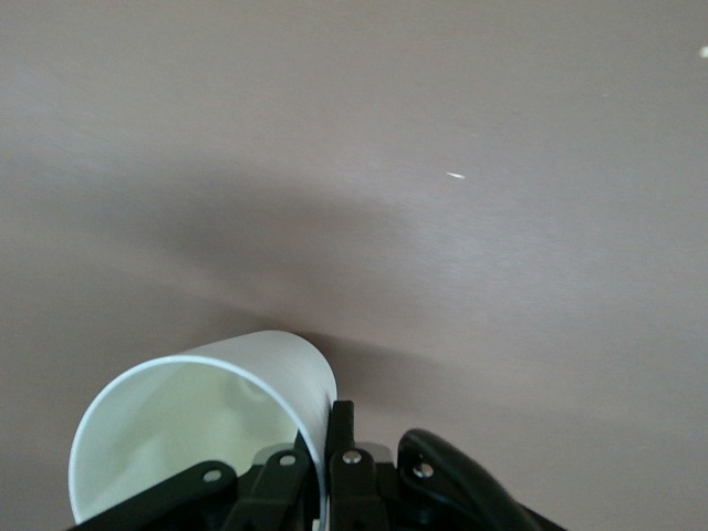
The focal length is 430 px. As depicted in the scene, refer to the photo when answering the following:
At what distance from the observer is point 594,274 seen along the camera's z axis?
0.20m

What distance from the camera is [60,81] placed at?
0.20 m

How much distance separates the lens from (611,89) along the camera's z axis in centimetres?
19.5

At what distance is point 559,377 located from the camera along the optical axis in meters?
0.20

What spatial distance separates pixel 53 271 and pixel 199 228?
76mm

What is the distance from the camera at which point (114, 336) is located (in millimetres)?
208

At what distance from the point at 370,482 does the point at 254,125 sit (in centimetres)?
16.1

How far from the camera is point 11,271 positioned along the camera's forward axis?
0.678 ft

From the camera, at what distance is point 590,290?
0.20 metres

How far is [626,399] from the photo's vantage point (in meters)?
0.21

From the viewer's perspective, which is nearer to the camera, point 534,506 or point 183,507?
point 183,507

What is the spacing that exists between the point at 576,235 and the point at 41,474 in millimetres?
289

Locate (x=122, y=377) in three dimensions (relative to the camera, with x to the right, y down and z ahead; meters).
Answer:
(-0.070, 0.033, 0.127)

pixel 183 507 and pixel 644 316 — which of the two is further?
pixel 644 316

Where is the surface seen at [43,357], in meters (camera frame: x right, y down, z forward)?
(-0.155, 0.045, 0.210)

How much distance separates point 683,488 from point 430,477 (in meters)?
0.18

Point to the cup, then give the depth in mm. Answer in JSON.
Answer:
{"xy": [189, 433], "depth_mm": 166}
